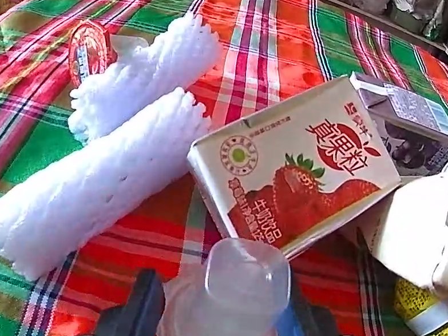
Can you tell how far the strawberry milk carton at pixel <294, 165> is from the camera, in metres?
Around 0.124 metres.
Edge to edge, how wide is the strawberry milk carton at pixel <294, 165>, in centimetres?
5.1 centimetres or so.
